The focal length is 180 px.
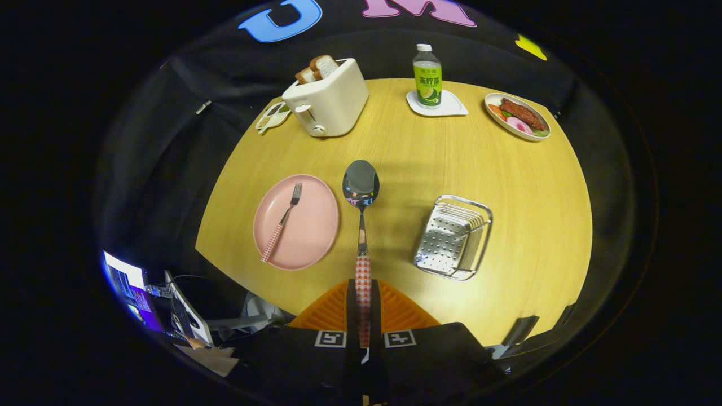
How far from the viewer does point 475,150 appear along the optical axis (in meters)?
0.313

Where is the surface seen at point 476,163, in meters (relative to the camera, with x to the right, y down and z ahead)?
(0.216, -0.105, 0.304)

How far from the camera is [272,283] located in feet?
1.070

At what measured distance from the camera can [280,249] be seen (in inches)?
13.49

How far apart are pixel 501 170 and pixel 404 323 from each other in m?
0.360

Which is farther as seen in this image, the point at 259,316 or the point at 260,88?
the point at 259,316

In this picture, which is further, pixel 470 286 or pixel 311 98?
pixel 311 98

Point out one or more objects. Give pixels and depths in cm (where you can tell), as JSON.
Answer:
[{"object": "white toaster", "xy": [330, 99], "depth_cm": 29.4}, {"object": "green bottle", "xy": [427, 76]}, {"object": "wire cutlery holder", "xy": [453, 237]}, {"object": "small dish", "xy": [272, 115], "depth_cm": 53.8}, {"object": "wooden table", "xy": [536, 213]}, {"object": "spoon", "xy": [361, 192], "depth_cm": 19.4}]

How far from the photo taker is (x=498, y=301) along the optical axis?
211 millimetres

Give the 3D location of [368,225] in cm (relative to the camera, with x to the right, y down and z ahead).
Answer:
(0.4, 3.0, 31.8)

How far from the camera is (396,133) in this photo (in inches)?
14.73

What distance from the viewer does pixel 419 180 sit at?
1.058ft

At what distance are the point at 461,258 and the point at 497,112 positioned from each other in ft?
1.368

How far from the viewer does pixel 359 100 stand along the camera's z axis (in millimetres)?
386

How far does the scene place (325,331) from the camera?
0.066 m

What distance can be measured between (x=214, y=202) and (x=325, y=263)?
0.500 metres

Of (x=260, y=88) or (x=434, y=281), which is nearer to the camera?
(x=434, y=281)

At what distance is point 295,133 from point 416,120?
337 millimetres
